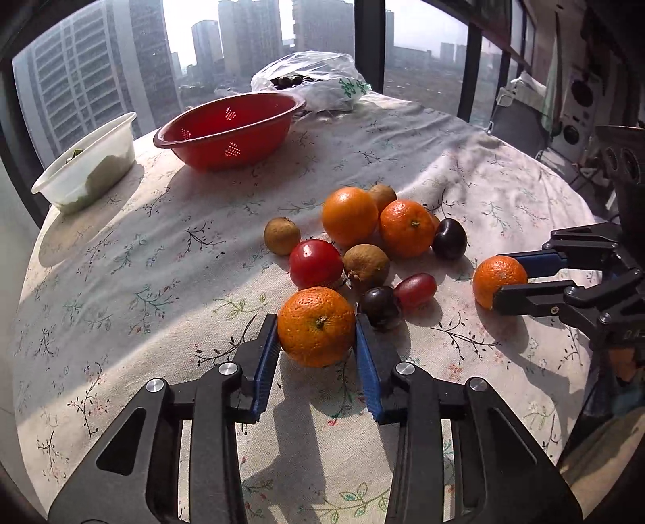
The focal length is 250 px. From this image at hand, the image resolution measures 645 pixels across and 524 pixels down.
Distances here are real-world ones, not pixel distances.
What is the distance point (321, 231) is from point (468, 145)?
27.9cm

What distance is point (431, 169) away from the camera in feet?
0.743

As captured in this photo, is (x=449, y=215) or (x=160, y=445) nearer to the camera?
(x=160, y=445)

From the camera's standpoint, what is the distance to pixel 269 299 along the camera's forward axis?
0.482 feet

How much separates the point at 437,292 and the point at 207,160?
0.248 meters

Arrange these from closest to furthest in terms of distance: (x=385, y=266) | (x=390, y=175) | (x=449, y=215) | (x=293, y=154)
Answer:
(x=385, y=266)
(x=449, y=215)
(x=390, y=175)
(x=293, y=154)

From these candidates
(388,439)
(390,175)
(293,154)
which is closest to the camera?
(388,439)

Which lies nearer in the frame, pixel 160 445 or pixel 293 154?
pixel 160 445

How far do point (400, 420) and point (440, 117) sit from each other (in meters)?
0.493

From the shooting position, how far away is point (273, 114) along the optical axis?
30.8cm

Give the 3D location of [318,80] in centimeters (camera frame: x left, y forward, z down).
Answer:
(-0.5, 42.0, -37.1)

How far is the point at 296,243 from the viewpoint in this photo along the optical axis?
165 millimetres

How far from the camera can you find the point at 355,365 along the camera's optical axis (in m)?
0.123

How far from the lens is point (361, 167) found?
0.806 feet

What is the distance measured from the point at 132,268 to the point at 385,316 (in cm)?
19.8

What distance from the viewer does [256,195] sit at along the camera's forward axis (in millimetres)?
222

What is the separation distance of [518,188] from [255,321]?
13.23 inches

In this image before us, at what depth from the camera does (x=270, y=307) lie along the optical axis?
5.64 inches

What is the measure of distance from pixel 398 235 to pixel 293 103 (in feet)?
0.754

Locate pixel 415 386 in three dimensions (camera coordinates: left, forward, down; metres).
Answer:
(-0.031, 0.067, 0.040)

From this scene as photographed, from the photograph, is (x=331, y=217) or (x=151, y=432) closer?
(x=151, y=432)

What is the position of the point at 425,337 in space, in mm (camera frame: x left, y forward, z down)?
(-63, 129, 44)

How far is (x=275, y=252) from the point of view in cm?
16.5
